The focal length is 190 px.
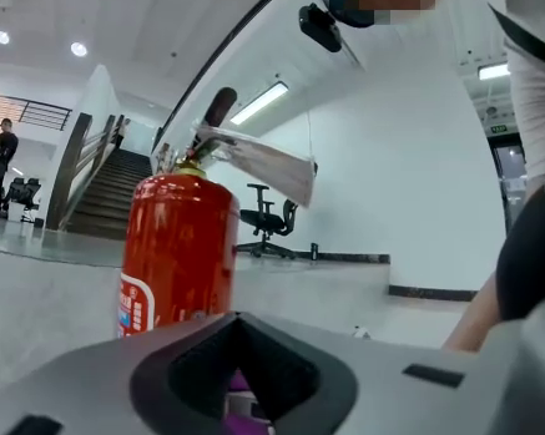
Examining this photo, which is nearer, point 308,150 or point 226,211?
point 226,211

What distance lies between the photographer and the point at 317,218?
2.277 meters

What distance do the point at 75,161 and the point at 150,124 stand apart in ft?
22.476

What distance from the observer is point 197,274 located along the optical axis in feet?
0.503

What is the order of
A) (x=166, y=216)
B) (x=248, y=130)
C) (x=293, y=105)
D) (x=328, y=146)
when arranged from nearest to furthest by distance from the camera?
(x=166, y=216)
(x=328, y=146)
(x=293, y=105)
(x=248, y=130)

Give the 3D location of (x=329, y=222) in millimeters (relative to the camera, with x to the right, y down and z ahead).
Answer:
(657, 56, 2158)

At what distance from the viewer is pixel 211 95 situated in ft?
8.388

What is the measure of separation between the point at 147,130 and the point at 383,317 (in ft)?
29.183

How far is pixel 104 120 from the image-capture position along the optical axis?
7.917ft

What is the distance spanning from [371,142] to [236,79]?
205.7 cm

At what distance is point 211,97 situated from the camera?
2.618m

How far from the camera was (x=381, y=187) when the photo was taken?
181.5 cm

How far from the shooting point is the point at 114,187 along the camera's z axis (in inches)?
89.63

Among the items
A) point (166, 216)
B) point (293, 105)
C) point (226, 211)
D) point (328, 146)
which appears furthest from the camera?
point (293, 105)

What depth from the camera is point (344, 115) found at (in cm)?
217.5

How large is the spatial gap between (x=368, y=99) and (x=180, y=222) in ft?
8.553

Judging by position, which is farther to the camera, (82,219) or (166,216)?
(82,219)

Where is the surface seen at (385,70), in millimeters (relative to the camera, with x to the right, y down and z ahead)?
(1416, -1724, 1807)

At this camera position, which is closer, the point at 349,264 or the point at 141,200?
the point at 141,200

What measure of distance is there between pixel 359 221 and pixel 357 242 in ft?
0.715

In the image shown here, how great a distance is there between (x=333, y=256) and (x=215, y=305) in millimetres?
2039

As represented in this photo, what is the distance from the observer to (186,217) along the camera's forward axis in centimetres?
15.4

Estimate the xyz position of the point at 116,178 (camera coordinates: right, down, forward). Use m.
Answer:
(-2.701, -0.708, 2.582)
